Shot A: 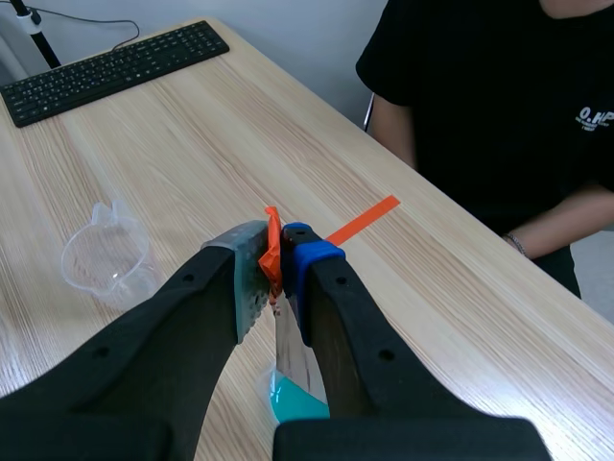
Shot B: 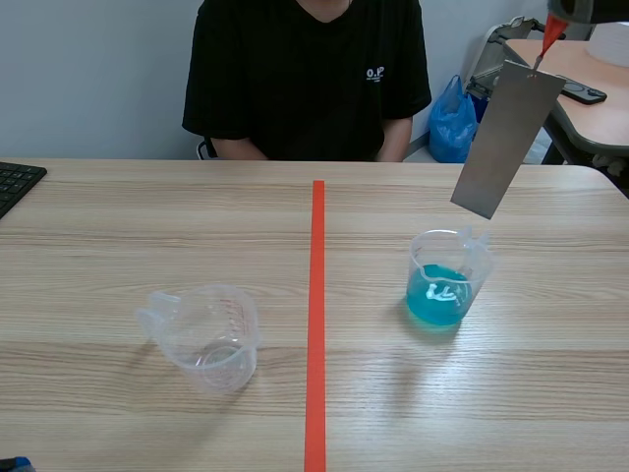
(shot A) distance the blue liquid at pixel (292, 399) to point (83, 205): 423 millimetres
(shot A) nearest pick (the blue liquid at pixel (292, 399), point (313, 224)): the blue liquid at pixel (292, 399)
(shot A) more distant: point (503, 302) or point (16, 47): point (16, 47)
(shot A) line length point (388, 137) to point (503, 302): 397 millimetres
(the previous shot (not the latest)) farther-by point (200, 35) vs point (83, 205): 237 millimetres
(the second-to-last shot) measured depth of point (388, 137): 744 millimetres
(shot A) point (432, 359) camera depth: 430 millimetres
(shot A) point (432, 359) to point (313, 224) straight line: 233 millimetres
